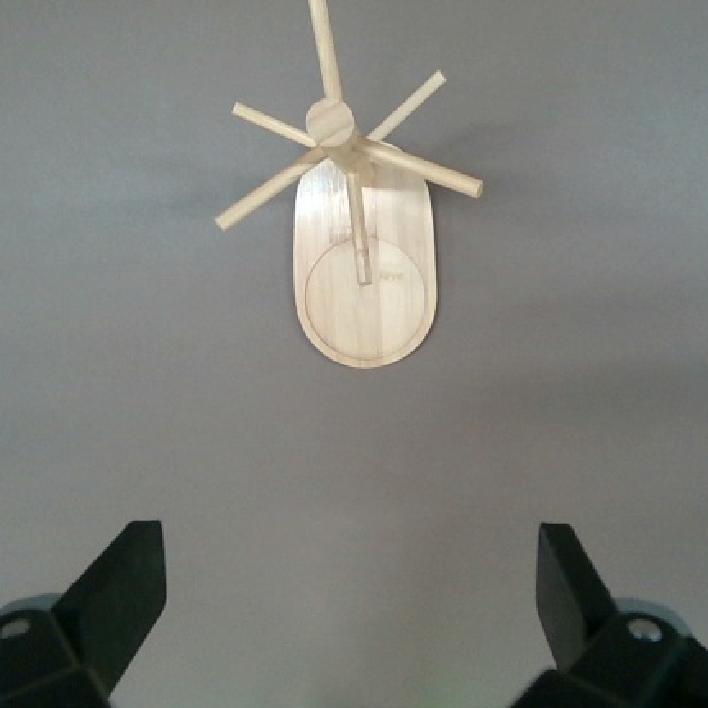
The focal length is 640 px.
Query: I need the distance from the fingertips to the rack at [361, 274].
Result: 28.9 cm
